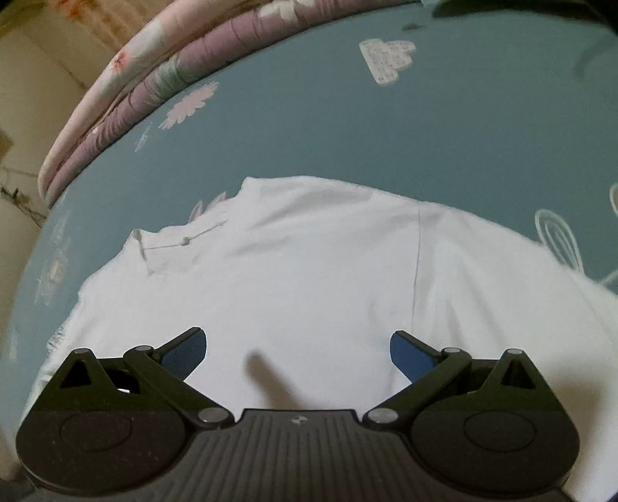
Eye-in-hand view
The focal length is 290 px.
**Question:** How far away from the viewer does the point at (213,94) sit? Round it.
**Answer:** About 44 cm.

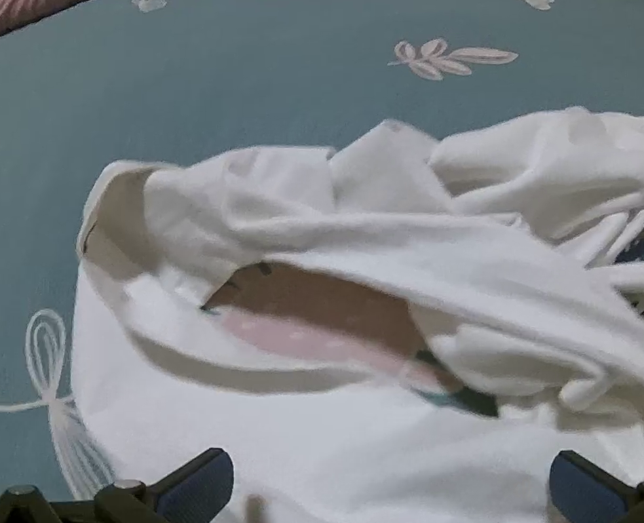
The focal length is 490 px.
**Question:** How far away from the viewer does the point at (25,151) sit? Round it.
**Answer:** About 38 cm.

